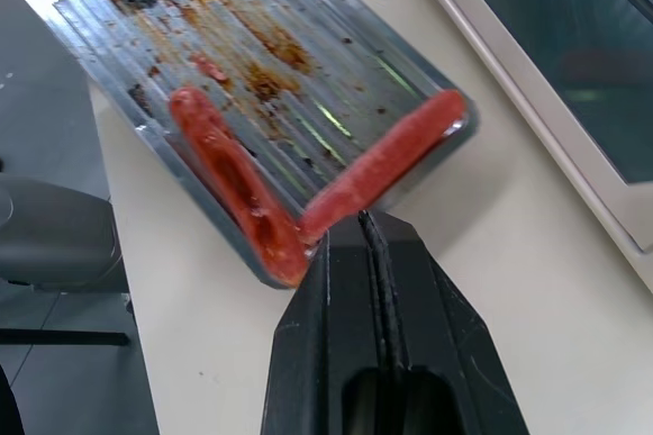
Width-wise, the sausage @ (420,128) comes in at 1.9 centimeters.
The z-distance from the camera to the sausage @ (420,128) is 21.1 centimeters.
